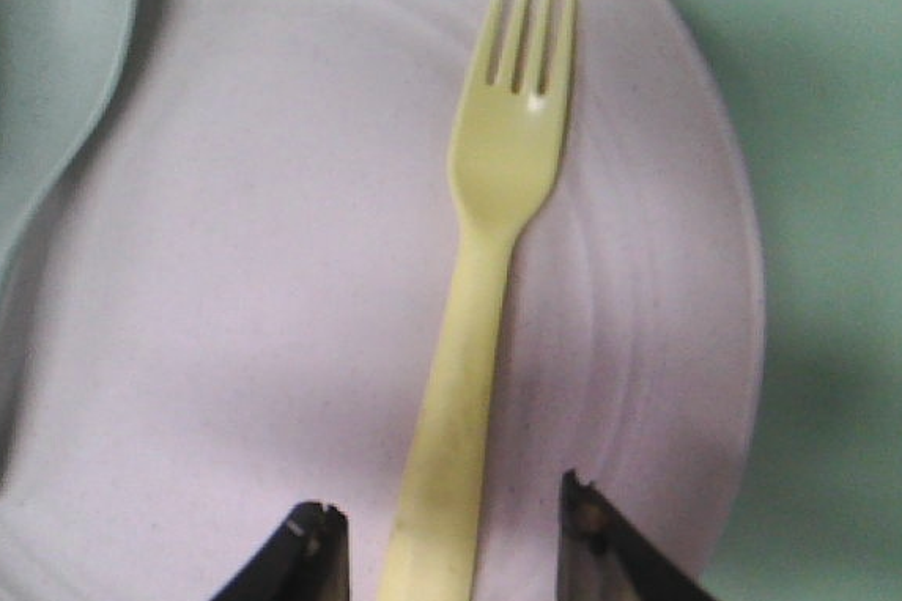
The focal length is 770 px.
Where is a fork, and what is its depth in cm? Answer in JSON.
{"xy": [510, 123], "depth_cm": 17.5}
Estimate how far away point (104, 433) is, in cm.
19.1
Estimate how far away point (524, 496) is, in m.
0.190
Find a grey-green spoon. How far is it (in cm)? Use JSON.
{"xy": [59, 36], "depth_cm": 17.2}
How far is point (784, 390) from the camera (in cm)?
18.8
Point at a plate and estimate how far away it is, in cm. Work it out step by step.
Position in the image: (241, 266)
Endpoints: (27, 360), (759, 360)
Span in the image = 759 - 27 = 732 px
Real span: about 16.8 cm
Depth = focal length * real span / span in the image = 770 * 16.8 / 732 = 17.7 cm
